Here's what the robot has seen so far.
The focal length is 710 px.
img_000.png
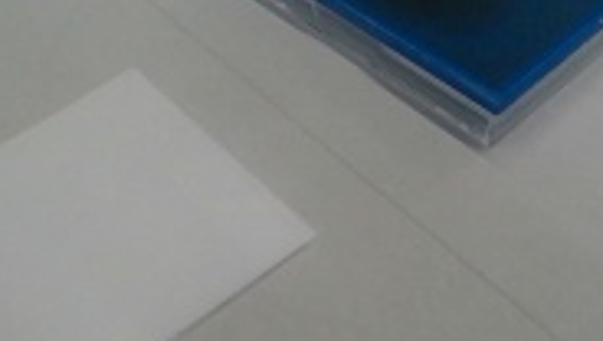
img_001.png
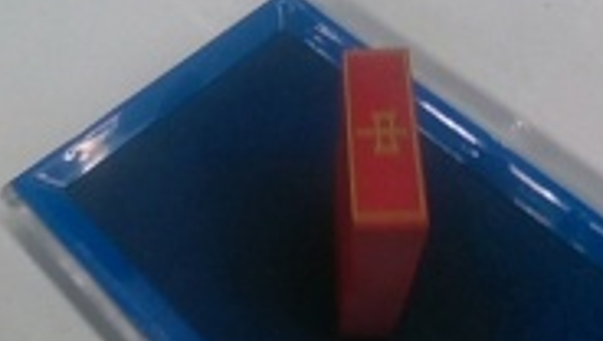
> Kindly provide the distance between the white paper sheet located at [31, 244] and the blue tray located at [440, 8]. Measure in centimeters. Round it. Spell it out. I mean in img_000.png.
Seventeen centimetres
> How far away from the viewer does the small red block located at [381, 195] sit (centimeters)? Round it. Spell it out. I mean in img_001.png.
Ten centimetres
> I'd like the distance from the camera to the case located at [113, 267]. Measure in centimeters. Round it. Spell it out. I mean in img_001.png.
Fourteen centimetres
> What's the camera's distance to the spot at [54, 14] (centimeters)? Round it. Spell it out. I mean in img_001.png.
Twenty centimetres
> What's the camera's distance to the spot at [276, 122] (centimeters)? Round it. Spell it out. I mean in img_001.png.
Sixteen centimetres
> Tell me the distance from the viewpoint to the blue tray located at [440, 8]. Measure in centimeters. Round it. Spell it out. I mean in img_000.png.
Twenty-seven centimetres
